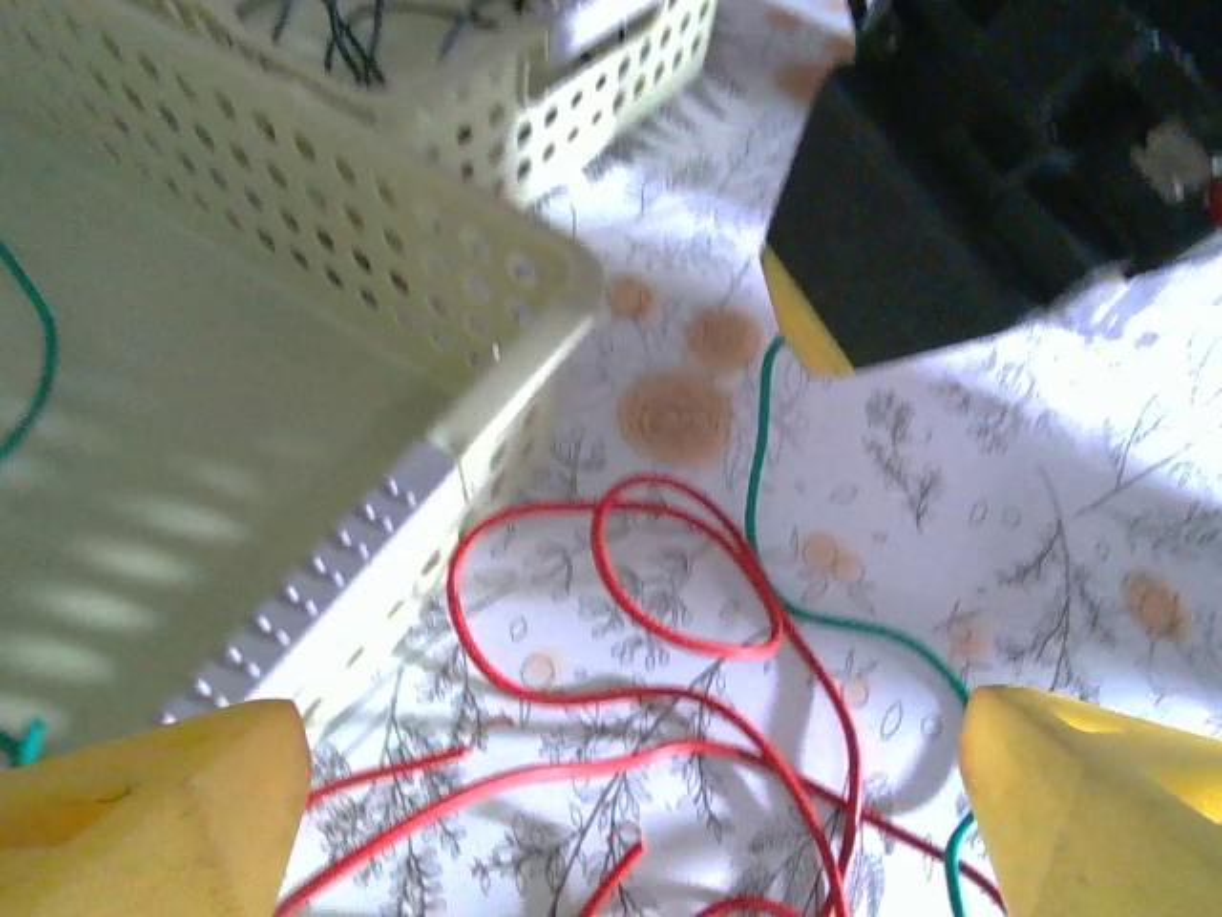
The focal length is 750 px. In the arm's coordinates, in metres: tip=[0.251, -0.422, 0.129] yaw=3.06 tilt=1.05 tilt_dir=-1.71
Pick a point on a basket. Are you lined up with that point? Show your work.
Basket: at (464, 295)
Where the gripper would land if it went straight down: (589, 842)
Error right in the image ≈ -0.039 m
Error up in the image ≈ 0.130 m
Image right, in the arm's axes = (cos(yaw), sin(yaw)) = (cos(3.06), sin(3.06)) = (-0.997, 0.082)
Image up, in the arm's axes = (-sin(yaw), cos(yaw)) = (-0.082, -0.997)
Move = error right × image right + error up × image up = -0.039 × (-0.997, 0.082) + 0.130 × (-0.082, -0.997) = (0.028, -0.133) m
Goal = tip + move = (0.251, -0.422) + (0.028, -0.133) = (0.279, -0.555) m
Length of the move = √(0.028² + (-0.133)²) = 0.136 m
Lined up (within 0.02 m)? 0.136 ≥ 0.02, so no
